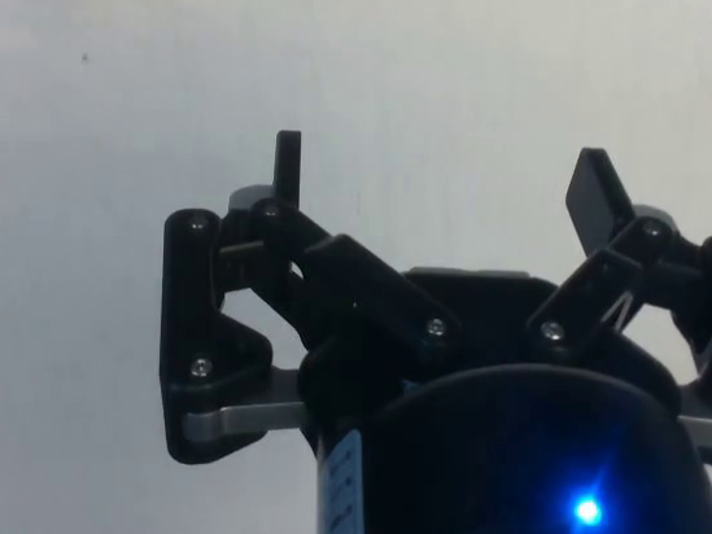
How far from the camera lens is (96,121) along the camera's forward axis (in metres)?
0.485

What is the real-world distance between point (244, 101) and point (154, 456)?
0.947ft

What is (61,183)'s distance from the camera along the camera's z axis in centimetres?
50.1

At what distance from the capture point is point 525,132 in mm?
504

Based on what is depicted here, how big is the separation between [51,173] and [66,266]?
6.6 cm

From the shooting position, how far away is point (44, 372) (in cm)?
56.4

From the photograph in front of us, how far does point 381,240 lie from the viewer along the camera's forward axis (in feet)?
1.745

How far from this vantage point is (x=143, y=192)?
507 mm

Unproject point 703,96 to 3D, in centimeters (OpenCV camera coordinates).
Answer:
(21.6, -10.6, 50.0)

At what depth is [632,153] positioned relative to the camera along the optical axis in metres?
0.515

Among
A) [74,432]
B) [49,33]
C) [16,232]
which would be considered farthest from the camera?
[74,432]

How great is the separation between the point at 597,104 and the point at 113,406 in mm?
396

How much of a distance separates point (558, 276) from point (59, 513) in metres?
0.427

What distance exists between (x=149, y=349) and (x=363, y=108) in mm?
230

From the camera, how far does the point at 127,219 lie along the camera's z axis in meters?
0.515

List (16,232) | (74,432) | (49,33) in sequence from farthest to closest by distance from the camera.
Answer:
(74,432) → (16,232) → (49,33)

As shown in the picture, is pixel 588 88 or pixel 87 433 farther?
pixel 87 433

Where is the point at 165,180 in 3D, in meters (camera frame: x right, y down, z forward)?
(-0.122, -0.055, 0.504)

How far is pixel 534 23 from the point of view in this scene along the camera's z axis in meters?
0.474

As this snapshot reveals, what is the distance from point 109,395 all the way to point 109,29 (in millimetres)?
263

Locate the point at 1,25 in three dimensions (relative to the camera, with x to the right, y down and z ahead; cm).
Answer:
(-20.4, -13.9, 45.6)

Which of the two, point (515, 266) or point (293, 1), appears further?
point (515, 266)
